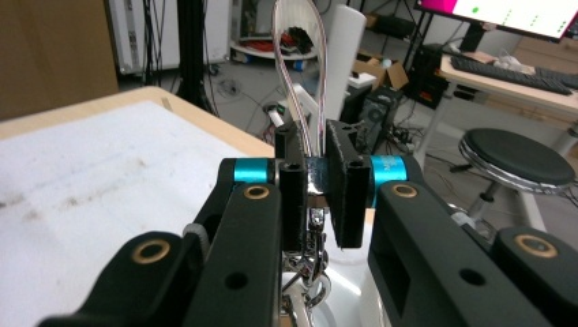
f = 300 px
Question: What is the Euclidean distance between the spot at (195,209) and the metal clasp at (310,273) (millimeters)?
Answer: 290

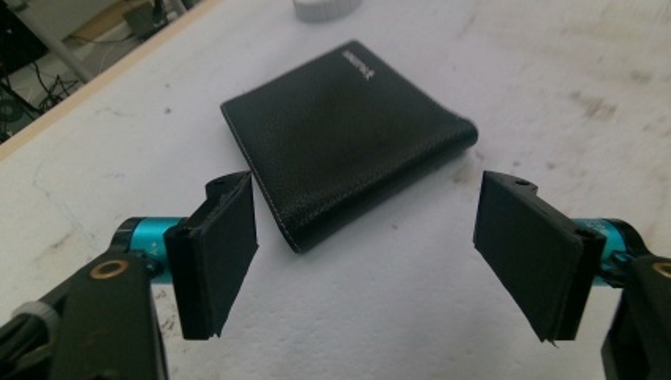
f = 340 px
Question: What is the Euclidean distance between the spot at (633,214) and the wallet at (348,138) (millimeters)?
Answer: 119

